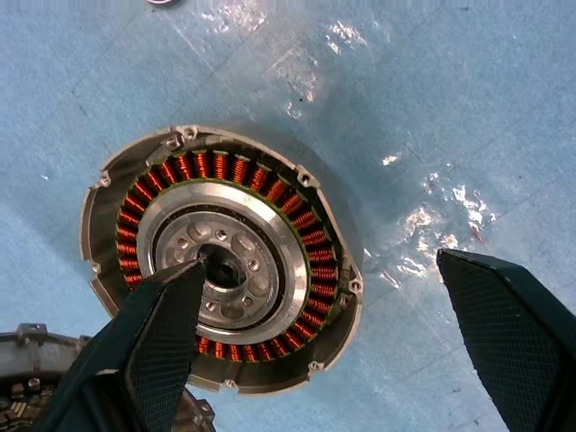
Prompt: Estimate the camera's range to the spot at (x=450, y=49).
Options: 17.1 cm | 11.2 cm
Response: 11.2 cm

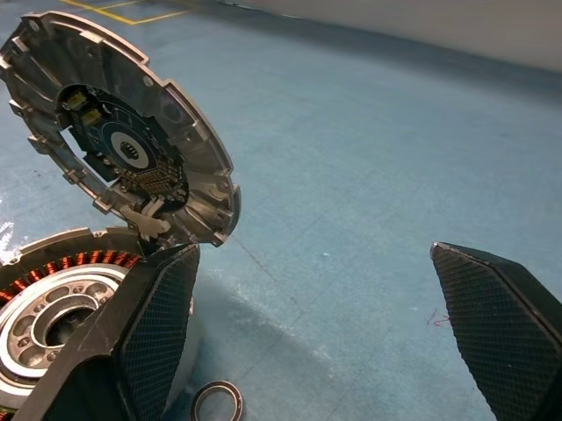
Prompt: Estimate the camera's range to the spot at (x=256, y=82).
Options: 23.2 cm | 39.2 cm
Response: 39.2 cm

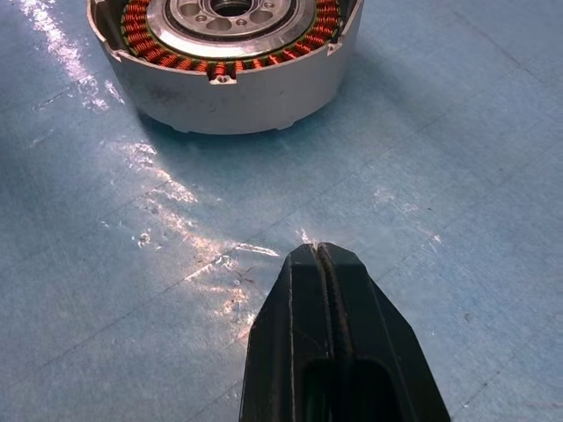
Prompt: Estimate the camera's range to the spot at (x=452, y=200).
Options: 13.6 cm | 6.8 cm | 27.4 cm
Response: 13.6 cm

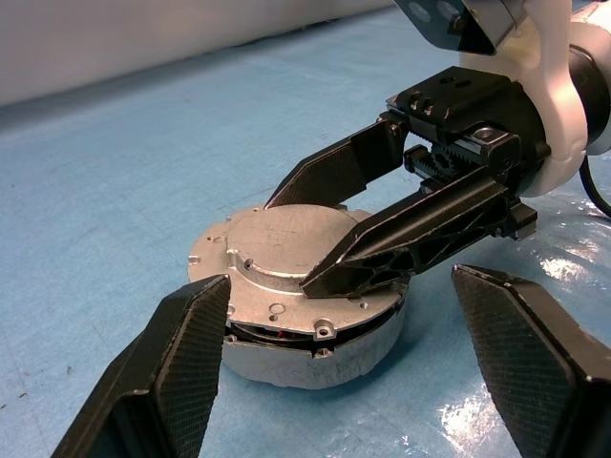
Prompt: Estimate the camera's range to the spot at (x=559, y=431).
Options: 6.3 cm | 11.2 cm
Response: 6.3 cm

